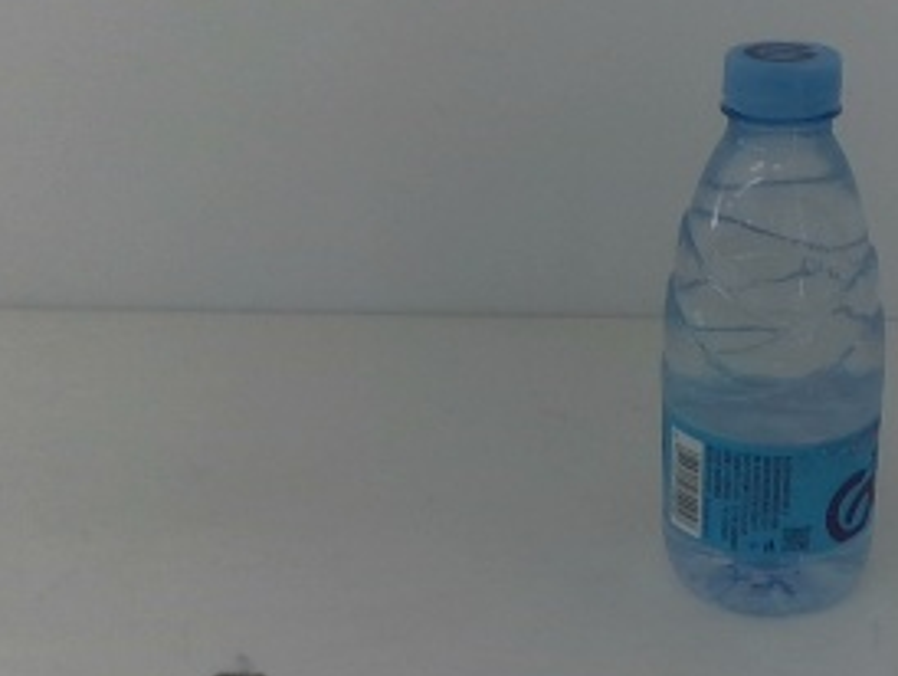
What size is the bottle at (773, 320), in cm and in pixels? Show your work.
Actual span ≈ 16.5 cm
Opposite edges: (773, 44), (773, 612)
Span in the image = 612 - 44 = 568 px
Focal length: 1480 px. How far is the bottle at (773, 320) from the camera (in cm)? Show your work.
Depth = focal length * actual span / span in the image = 1480 * 16.5 / 568 = 43.0 cm
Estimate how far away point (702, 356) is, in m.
0.417
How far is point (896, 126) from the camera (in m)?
0.613
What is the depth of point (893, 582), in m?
0.465
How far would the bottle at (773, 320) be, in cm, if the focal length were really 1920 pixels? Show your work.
Depth = focal length * actual span / span in the image = 1920 * 16.5 / 568 = 55.8 cm
